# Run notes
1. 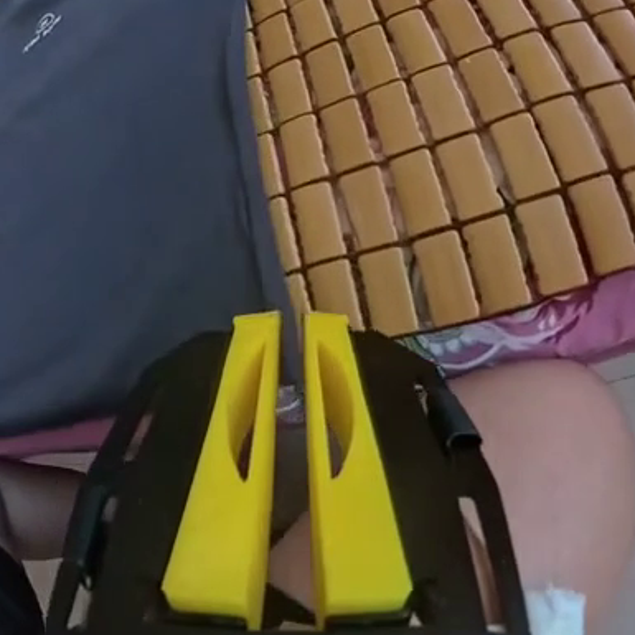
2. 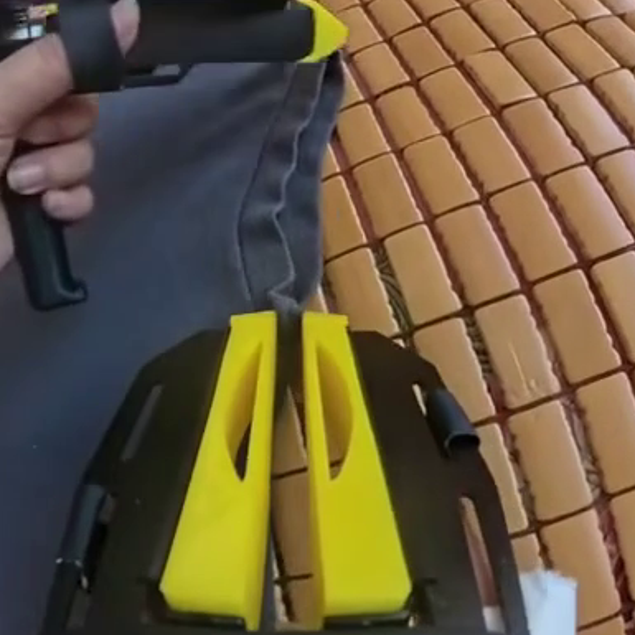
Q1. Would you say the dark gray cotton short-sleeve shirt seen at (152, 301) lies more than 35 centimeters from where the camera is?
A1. nope

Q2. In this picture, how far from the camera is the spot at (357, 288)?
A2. ~17.2 centimeters

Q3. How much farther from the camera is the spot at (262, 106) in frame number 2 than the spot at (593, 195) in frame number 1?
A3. 5.0 centimeters

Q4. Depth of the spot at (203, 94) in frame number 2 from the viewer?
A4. ~23.0 centimeters

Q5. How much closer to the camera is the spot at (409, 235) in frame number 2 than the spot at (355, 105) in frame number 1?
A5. 3.0 centimeters

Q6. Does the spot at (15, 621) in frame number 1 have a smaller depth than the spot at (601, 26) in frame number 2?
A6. nope

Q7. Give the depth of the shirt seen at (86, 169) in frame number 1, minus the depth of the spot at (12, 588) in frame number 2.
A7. 8.8 centimeters

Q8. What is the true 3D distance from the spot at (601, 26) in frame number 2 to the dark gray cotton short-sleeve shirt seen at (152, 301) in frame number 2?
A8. ~24.5 centimeters

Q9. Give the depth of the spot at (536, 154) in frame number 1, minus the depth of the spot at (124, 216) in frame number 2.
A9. -5.7 centimeters

